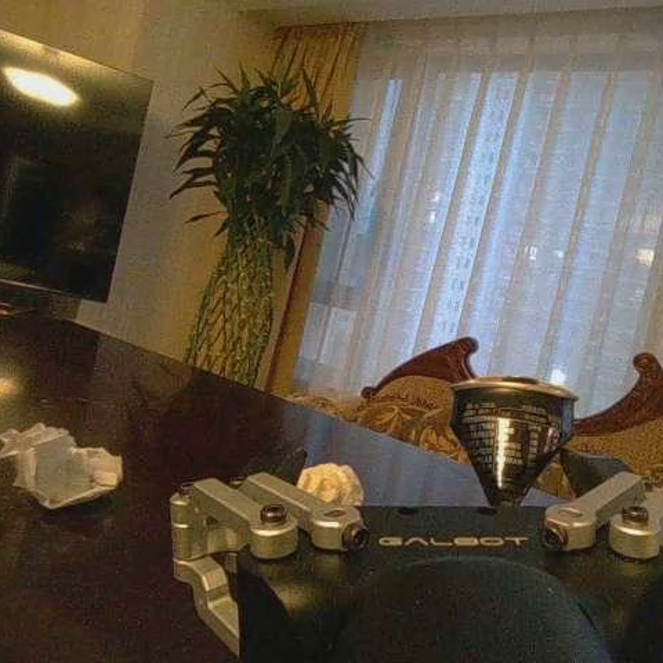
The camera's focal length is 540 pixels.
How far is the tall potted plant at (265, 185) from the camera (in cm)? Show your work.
True span ≈ 106.5 cm
Edge pixels: (262, 358), (268, 77)
Span in pixels = sqrt((268 - 262)^2 + (358 - 77)^2) = 281 px
Distance from the camera = focal length * true span / span in pixels = 540 * 106.5 / 281 = 204.7 cm
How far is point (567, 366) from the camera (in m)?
2.28
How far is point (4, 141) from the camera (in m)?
2.05
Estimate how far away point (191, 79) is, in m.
2.61
